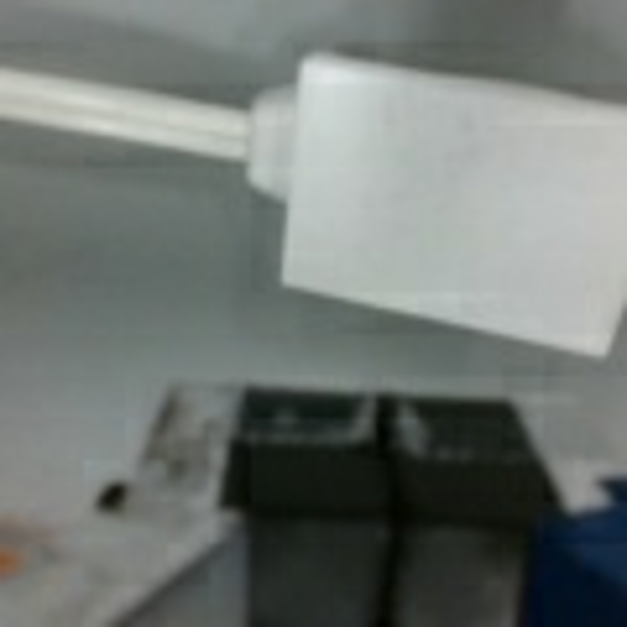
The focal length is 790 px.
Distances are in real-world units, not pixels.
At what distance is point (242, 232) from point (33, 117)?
35mm

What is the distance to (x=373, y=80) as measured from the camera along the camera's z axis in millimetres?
93

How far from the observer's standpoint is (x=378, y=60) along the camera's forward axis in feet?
0.36

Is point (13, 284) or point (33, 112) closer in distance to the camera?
point (33, 112)

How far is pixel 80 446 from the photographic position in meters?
0.15

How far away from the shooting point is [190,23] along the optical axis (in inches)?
4.41

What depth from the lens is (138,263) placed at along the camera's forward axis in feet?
0.43

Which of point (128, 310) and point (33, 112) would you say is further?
point (128, 310)

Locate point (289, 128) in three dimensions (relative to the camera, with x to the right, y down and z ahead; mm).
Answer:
(-6, -27, 103)

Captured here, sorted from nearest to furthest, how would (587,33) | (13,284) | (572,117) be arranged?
(572,117) → (587,33) → (13,284)

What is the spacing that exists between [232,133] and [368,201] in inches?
0.96

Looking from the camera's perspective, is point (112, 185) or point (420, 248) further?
point (112, 185)

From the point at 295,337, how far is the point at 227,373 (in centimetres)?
1.5

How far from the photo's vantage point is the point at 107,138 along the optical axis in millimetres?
122

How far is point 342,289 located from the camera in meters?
0.10

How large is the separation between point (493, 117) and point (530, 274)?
0.066 feet

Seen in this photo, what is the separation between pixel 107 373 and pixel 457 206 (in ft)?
0.25

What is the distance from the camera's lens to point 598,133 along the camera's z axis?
90 mm

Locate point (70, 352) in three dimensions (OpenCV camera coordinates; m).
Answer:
(-0.048, 0.003, 0.141)

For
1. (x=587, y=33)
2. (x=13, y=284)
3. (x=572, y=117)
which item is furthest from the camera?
(x=13, y=284)

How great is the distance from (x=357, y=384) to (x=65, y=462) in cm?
5.9

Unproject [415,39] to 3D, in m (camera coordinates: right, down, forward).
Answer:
(0.011, -0.042, 0.112)

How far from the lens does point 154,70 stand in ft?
0.38
